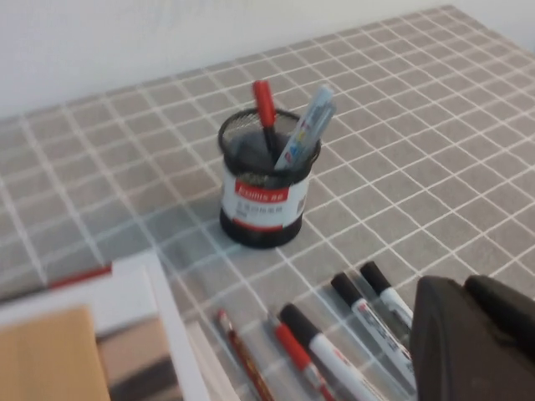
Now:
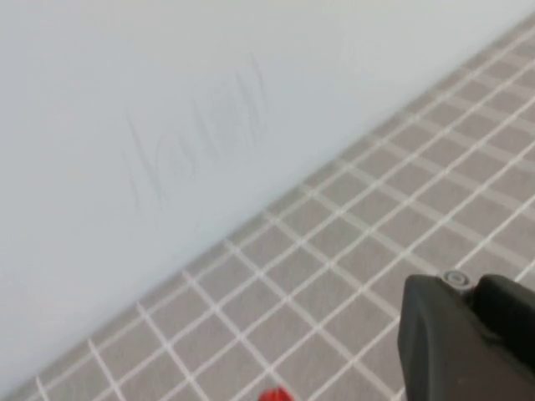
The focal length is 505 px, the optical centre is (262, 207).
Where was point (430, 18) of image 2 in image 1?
out of view
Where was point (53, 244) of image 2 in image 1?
[99, 19]
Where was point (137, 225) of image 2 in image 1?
[150, 32]
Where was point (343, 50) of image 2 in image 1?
out of view
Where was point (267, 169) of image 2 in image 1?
[240, 30]
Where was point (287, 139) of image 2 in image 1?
[259, 14]
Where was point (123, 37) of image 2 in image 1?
out of view
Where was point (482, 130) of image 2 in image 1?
[382, 52]
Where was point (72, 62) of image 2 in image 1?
out of view
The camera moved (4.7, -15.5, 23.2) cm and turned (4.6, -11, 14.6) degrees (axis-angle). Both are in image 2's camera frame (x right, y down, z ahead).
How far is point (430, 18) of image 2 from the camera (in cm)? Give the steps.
Same point in image 1: out of view, so can't triangulate
Depth ≈ 54.7 cm
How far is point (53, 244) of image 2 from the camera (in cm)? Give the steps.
Same point in image 1: (99, 19)
Lens distortion: small
With the camera's turn undone = (99, 19) rotated by (-4.6, 11, -14.6) degrees = (169, 103)
Shift in y = 103 − 244 = -141 px
Pixels from centre = 103 − 207 = -104 px
Depth = (focal length × move down − pixels from centre × move ahead) / shift = (505 × (-15.5) − (-104) × 23.2) / (-141) = (-7827.5 − (-2412.8)) / (-141) = -5414.7 / (-141) = 38.4 cm
